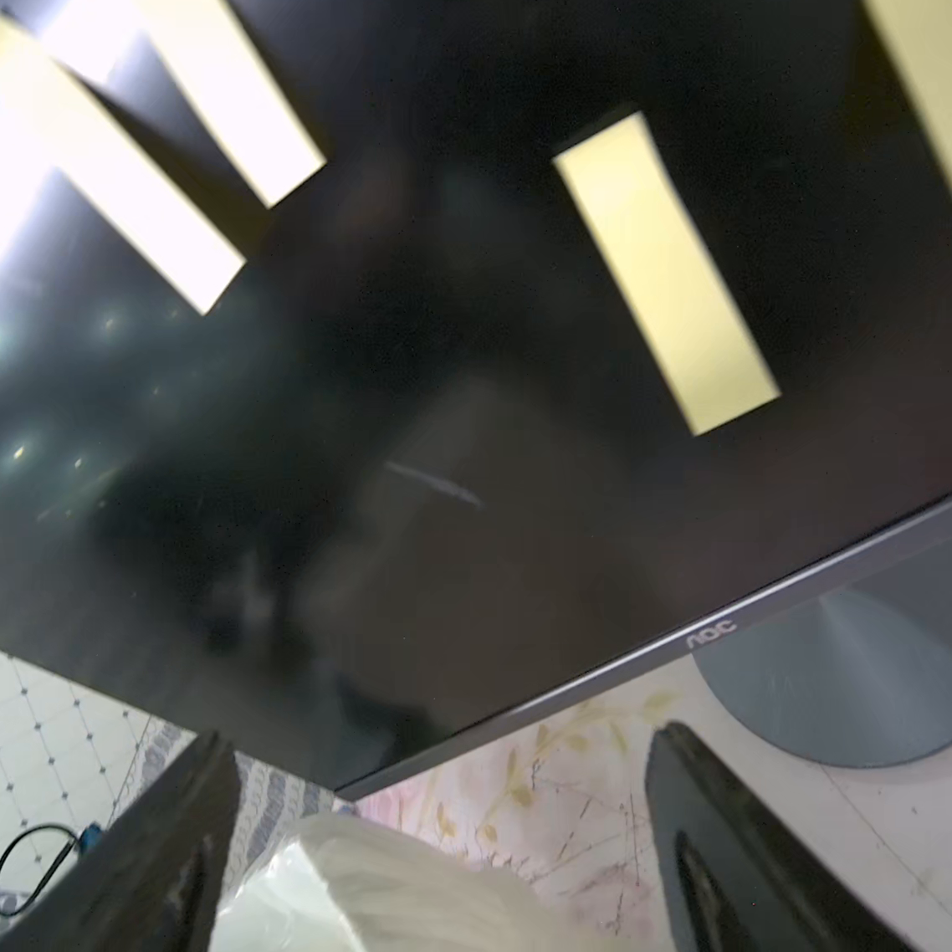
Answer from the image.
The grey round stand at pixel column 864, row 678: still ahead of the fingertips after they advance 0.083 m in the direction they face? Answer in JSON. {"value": true}
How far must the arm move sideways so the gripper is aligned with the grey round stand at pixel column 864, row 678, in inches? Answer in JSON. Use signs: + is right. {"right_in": 10.2}
